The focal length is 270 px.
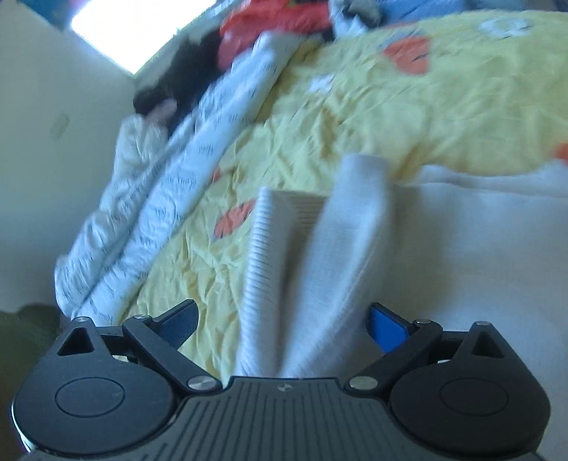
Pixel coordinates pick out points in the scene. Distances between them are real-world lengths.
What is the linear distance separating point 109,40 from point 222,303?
223.0 centimetres

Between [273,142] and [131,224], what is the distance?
0.34 m

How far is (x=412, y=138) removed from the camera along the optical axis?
0.848ft

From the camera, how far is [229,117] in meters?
0.48

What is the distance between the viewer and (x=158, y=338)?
73 mm

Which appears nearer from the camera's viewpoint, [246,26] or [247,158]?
[247,158]

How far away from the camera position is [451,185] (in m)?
0.18

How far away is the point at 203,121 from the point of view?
567 mm

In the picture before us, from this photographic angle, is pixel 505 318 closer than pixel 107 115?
Yes

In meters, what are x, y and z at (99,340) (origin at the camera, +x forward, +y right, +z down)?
(0.064, -0.055, 0.032)

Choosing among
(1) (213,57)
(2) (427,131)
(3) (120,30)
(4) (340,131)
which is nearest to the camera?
(2) (427,131)

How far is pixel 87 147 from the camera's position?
5.059ft

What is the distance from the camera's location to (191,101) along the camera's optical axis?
0.83 m

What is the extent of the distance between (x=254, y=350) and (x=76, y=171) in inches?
82.02

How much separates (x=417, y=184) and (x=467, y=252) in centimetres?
7.1

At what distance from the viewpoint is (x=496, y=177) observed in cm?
15.6

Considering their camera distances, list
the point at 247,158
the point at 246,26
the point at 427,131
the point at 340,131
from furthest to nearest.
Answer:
the point at 246,26 > the point at 247,158 > the point at 340,131 > the point at 427,131

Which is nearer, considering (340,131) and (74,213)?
(340,131)

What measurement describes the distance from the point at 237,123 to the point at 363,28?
0.40 metres

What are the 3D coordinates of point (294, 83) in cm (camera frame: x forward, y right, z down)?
(49.6, 2.1, -29.6)

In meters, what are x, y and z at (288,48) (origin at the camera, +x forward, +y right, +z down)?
(0.521, 0.010, -0.409)

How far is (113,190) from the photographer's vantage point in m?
0.59

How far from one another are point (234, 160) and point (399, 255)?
35.2 cm
